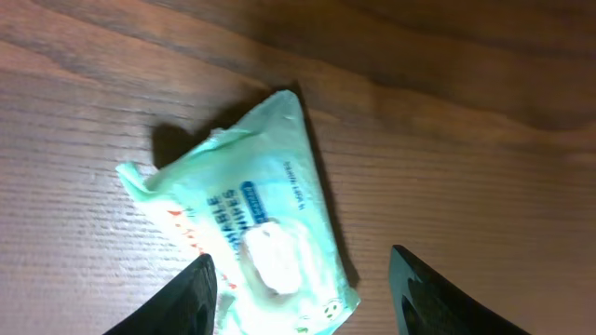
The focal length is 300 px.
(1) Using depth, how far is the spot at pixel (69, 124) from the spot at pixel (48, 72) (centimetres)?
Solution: 2.1
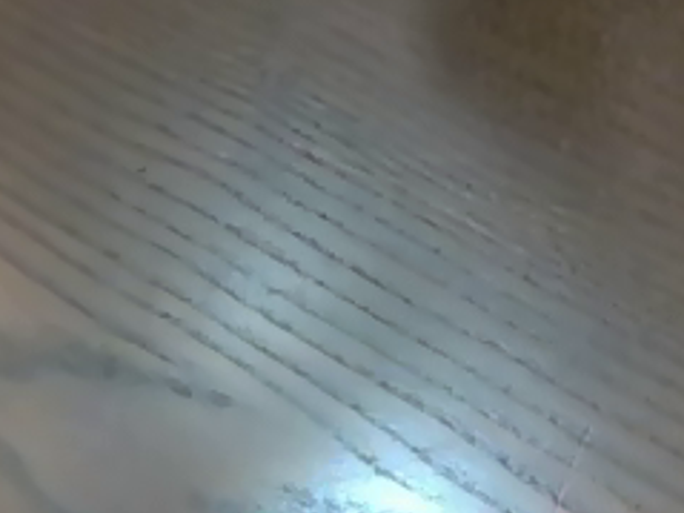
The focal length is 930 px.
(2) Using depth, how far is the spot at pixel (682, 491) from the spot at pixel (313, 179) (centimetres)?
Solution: 11.0
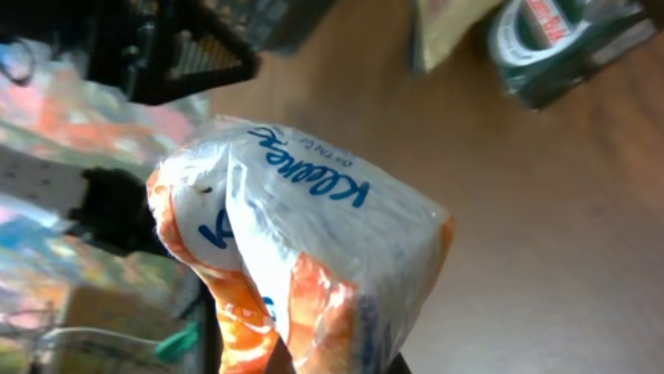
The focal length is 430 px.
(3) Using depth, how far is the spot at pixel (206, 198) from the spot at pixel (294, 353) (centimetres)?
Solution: 4.3
